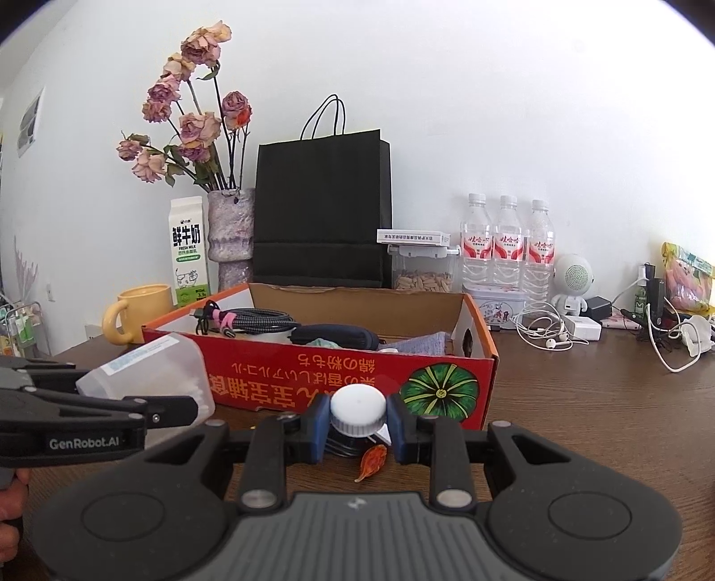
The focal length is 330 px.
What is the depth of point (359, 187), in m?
0.534
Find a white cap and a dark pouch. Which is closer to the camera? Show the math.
White cap: pixel (358, 406), depth ≈ 12.9 cm
Dark pouch: pixel (348, 335), depth ≈ 30.4 cm
Depths: 12.9 < 30.4
Answer: white cap
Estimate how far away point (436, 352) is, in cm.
29.8
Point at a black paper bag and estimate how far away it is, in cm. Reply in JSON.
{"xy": [324, 192], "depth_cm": 56.0}
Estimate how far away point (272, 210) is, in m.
0.595
